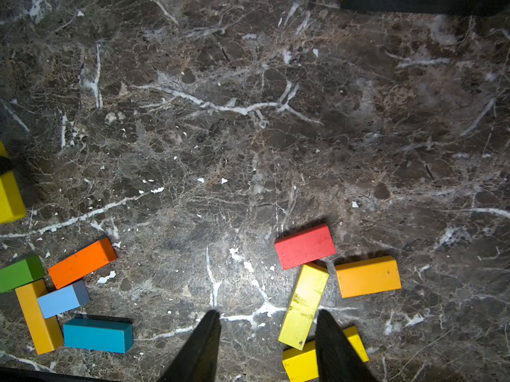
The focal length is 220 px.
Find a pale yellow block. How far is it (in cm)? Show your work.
Position in the image: (304, 304)
Opposite edges: (289, 345), (317, 265)
Apparent size = √((317 − 289)² + (345 − 265)²) = 85 px
Real size ≈ 9.3 cm
Depth = focal length × real size / apparent size = 220 × 9.3 / 85 = 24.1 cm
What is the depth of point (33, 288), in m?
0.288
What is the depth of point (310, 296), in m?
0.236
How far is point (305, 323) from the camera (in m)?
0.238
